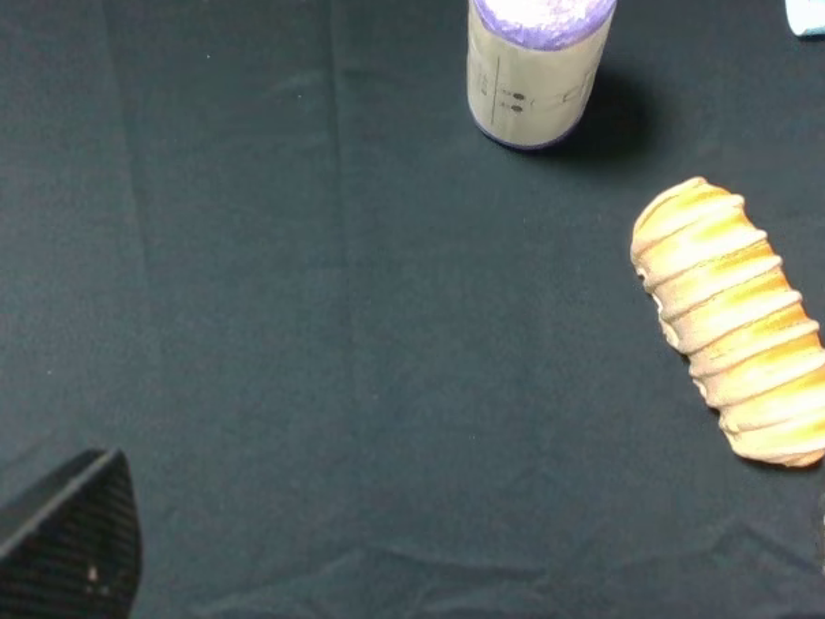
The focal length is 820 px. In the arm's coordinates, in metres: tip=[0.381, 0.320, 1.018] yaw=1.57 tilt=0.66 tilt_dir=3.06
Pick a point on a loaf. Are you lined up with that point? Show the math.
Loaf: pixel (739, 322)
Spot straight below the gripper: (415, 508)
Gap right in the image ≈ 0.149 m
Gap up in the image ≈ 0.083 m
Image right, in the arm's axes = (cos(yaw), sin(yaw)) = (cos(1.57), sin(1.57)) = (0.001, 1.000)
Image up, in the arm's axes = (-sin(yaw), cos(yaw)) = (-1.000, 0.001)
Move = gap right × image right + gap up × image up = 0.149 × (0.001, 1.000) + 0.083 × (-1.000, 0.001) = (-0.083, 0.149) m
Target = tip + move = (0.381, 0.320) + (-0.083, 0.149) = (0.298, 0.469) m
Distance to move = √((-0.083)² + 0.149²) = 0.171 m
Lined up (within 0.02 m)? 0.171 ≥ 0.02, so no
